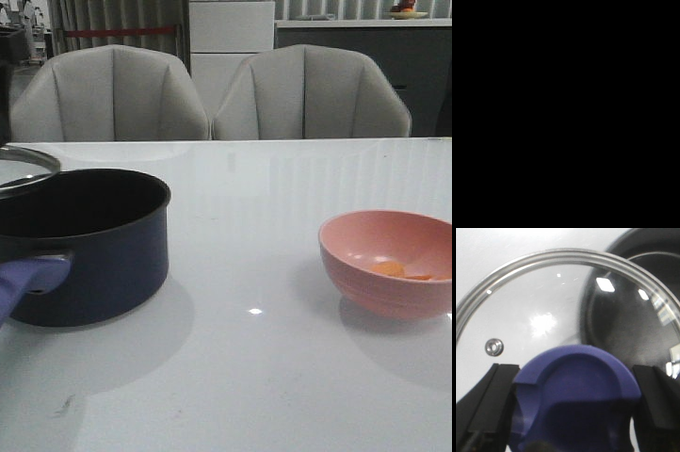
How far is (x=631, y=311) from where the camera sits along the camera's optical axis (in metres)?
0.257

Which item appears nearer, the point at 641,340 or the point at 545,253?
the point at 545,253

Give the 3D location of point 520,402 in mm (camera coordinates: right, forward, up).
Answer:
(-19, 95, -25)

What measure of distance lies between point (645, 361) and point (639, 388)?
0.577ft

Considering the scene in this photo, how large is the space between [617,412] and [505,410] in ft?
0.142

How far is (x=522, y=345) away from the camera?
271mm

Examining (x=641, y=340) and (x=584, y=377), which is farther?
(x=641, y=340)

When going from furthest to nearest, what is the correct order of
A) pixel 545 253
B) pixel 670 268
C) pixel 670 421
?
pixel 670 268 → pixel 545 253 → pixel 670 421

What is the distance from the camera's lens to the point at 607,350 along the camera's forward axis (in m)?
0.267

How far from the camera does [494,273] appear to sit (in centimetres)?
15.9

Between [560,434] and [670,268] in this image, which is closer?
[560,434]

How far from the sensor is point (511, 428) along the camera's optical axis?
9.4cm

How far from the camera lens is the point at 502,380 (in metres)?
0.098

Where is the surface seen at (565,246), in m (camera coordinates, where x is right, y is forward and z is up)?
(-0.003, 0.246, 0.101)

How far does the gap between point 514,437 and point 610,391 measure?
0.138 feet

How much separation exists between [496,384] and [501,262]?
0.626ft

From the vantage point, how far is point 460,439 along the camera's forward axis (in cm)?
7.0

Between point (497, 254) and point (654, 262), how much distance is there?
170mm

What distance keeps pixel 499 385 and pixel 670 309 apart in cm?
13.7

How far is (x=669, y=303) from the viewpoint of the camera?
17.0 centimetres

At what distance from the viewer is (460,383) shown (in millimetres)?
267

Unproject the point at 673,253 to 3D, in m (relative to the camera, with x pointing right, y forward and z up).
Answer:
(0.111, 0.237, 0.090)

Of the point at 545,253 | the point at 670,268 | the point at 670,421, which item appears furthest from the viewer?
the point at 670,268
